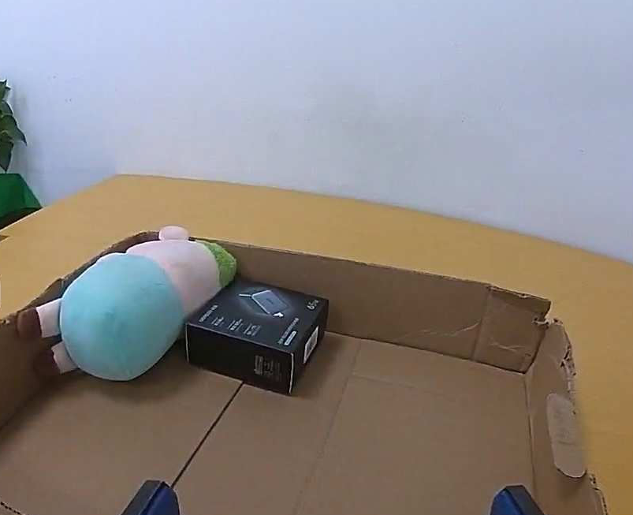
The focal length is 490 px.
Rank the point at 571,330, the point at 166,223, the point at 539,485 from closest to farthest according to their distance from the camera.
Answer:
the point at 539,485, the point at 571,330, the point at 166,223

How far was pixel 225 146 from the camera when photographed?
102.6cm

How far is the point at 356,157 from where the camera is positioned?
3.155 feet

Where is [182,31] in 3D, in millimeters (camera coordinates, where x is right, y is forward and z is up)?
(-288, 956, 505)

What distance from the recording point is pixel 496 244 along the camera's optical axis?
2.686ft

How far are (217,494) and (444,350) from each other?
0.878ft

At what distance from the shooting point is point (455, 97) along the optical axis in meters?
0.870

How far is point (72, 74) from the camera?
1.050 meters

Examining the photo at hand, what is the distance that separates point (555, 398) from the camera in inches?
11.85

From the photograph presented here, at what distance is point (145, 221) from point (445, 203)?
56.7 cm

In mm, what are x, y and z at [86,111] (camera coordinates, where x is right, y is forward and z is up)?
(-564, 1080, 385)

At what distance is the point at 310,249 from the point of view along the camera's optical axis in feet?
2.352

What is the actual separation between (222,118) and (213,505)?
867mm

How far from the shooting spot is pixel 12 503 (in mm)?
260

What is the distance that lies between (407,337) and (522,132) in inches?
23.18

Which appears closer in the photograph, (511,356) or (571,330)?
(511,356)

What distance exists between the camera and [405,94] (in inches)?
35.17

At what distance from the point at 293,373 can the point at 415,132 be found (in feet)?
2.161

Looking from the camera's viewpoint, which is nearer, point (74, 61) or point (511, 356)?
point (511, 356)

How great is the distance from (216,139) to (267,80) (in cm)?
17.2

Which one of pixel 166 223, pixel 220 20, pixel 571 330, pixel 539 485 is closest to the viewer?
pixel 539 485

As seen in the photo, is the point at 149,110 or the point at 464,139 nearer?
the point at 464,139

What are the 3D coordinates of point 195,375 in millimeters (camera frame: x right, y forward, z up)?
(-107, 410, -101)
